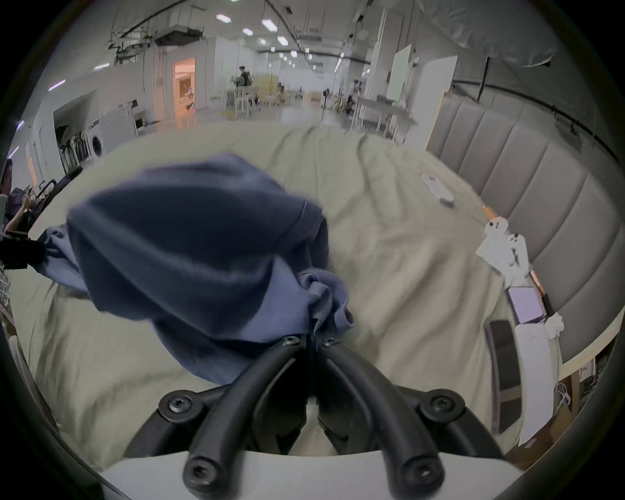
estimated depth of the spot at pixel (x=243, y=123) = 69 centimeters.
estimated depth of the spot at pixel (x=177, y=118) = 399 centimeters.
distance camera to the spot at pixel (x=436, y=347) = 14 centimeters.
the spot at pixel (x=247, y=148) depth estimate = 42 centimeters.
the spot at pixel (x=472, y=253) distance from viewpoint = 25 centimeters.
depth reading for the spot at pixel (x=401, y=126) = 271 centimeters.
